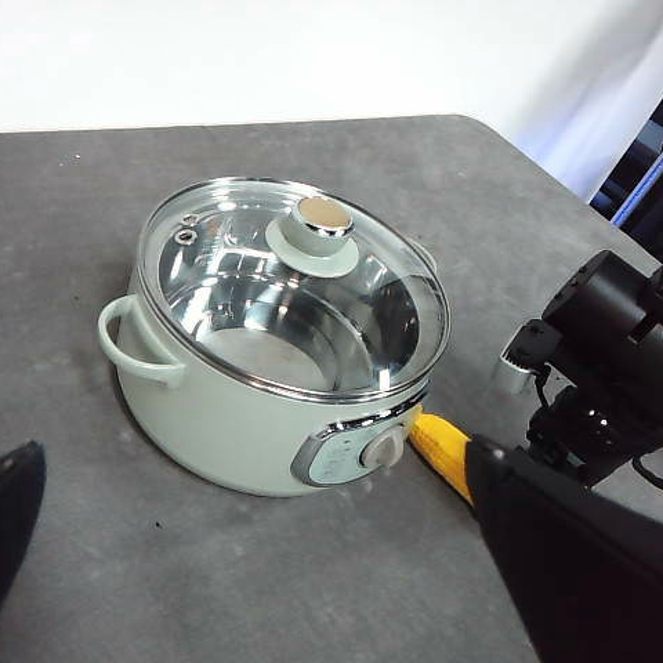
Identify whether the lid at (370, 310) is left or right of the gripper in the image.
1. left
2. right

2.

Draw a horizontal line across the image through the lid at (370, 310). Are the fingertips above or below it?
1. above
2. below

2.

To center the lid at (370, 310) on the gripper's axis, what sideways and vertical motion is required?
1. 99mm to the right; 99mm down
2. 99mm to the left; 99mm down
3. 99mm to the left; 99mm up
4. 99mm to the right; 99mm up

1.

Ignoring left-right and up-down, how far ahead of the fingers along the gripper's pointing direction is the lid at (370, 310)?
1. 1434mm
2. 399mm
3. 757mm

2.

